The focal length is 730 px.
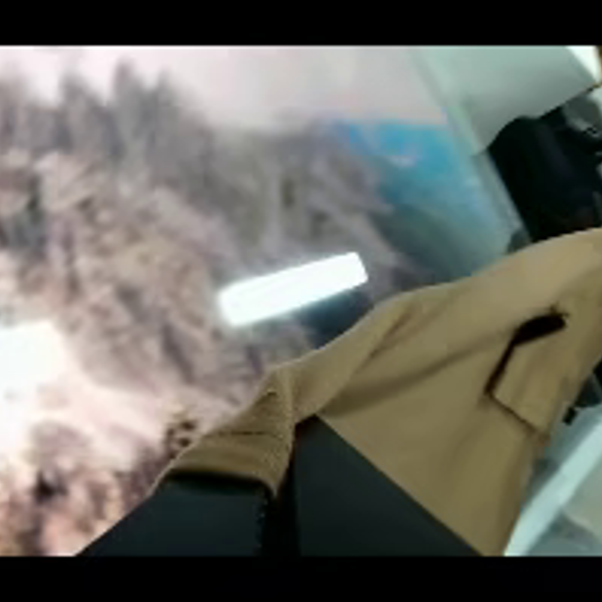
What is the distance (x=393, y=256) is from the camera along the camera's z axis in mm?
891

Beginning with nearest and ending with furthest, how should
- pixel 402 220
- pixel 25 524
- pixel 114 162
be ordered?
pixel 25 524
pixel 114 162
pixel 402 220

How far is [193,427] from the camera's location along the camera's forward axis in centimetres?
58.1

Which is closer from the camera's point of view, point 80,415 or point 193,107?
point 80,415

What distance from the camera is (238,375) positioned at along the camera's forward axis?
2.088 feet

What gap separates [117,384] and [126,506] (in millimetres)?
90

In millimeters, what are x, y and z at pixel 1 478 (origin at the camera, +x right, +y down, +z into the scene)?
(-190, 113, 456)

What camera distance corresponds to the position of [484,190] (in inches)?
45.01

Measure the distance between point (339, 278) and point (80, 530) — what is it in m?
0.409

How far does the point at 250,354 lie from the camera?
658mm

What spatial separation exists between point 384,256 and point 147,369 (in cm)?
39.2

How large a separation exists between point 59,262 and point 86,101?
16.6cm

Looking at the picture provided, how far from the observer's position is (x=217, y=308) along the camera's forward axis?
2.130 ft

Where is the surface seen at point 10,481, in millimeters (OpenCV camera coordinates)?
(-185, 116, 458)

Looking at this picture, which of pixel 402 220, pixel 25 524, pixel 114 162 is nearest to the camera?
pixel 25 524

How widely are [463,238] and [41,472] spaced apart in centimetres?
71.7

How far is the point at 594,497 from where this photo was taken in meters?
1.040

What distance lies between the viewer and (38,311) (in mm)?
521

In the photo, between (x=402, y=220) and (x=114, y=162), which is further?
(x=402, y=220)

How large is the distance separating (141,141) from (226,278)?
14.5cm

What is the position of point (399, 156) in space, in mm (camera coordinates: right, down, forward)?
(132, -194, 985)

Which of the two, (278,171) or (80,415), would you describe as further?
(278,171)

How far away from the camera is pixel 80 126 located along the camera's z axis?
0.616 meters
